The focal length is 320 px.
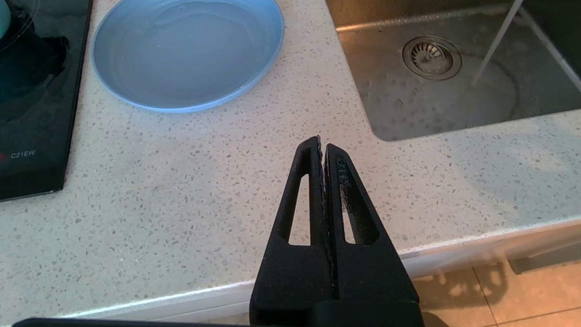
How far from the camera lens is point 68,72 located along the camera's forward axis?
0.34 meters

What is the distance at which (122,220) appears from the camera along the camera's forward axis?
0.884 ft

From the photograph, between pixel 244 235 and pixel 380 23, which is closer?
pixel 244 235

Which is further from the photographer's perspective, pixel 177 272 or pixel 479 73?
pixel 479 73

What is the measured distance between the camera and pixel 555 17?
1.980 feet

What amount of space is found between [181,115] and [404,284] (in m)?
0.28

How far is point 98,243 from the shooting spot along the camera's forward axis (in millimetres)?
262

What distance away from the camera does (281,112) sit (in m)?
0.31

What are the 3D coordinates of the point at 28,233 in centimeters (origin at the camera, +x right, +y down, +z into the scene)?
(-22.4, 6.0, 26.7)

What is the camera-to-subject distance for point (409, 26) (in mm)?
650

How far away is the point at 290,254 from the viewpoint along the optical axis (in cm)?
8.4

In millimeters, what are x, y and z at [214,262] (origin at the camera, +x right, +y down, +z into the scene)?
(-60, 79, 252)

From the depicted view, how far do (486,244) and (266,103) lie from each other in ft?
0.77

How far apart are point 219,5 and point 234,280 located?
1.036 feet

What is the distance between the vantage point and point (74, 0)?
0.40 m

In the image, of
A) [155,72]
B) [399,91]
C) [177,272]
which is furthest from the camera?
[399,91]

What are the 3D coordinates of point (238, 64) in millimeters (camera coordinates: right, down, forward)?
(-56, -107, 343)

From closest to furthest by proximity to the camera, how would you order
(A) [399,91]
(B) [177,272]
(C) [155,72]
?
(B) [177,272] → (C) [155,72] → (A) [399,91]

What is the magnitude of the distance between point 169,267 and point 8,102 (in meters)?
0.26

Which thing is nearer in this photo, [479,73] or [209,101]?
[209,101]

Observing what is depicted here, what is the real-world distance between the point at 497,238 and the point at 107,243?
1.053 ft

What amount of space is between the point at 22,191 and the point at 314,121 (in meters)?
0.27

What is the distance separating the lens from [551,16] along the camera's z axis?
61.0 cm
